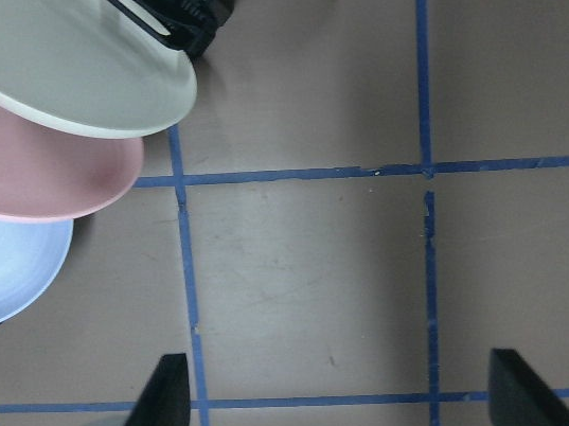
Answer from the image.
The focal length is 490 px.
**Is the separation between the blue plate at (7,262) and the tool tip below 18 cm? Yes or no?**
no

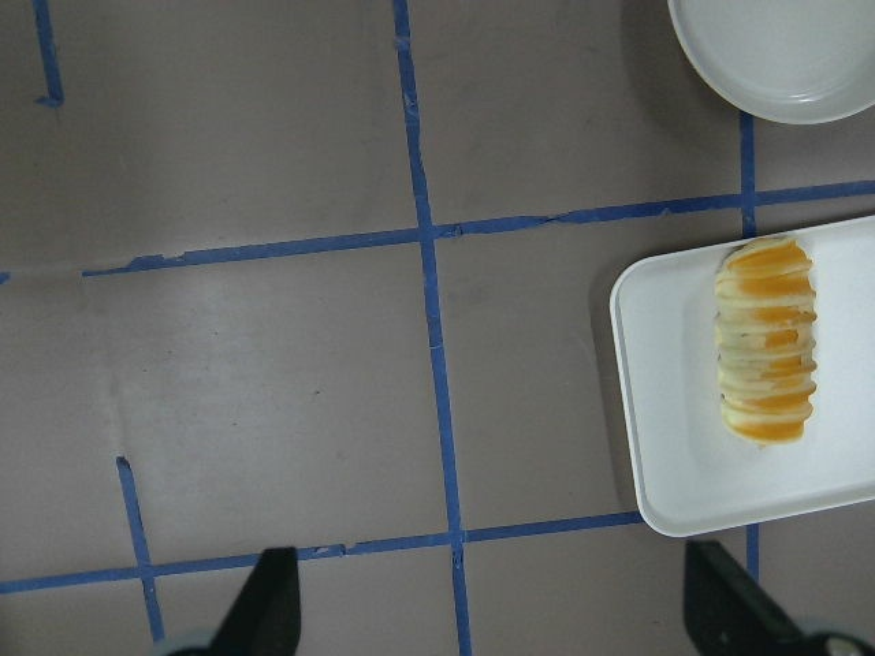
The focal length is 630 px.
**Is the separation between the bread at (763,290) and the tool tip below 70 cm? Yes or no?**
yes

